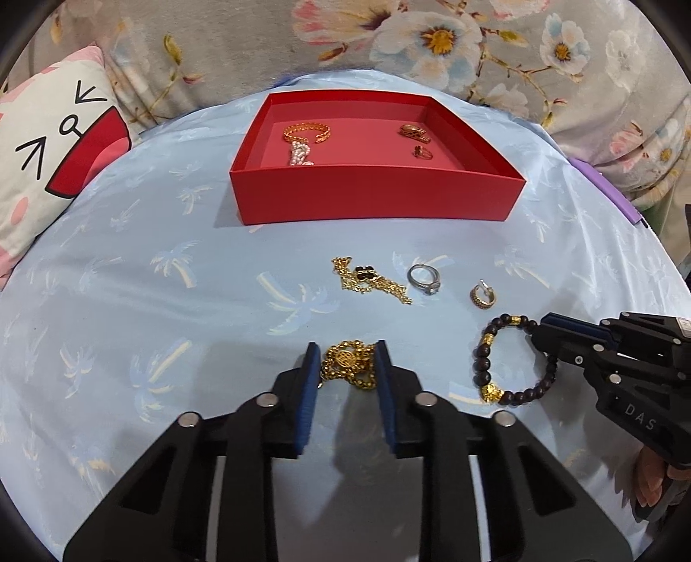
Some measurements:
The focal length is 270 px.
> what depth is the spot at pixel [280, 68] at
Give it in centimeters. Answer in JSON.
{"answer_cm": 35.4}
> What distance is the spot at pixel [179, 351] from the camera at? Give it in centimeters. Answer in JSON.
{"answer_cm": 12.2}
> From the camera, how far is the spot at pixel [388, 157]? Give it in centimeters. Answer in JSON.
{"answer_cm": 27.3}
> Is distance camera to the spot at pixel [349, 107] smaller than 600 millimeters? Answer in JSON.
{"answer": true}
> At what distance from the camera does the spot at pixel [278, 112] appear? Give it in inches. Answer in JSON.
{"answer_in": 12.5}
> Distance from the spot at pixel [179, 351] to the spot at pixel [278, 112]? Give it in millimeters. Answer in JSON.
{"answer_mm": 341}
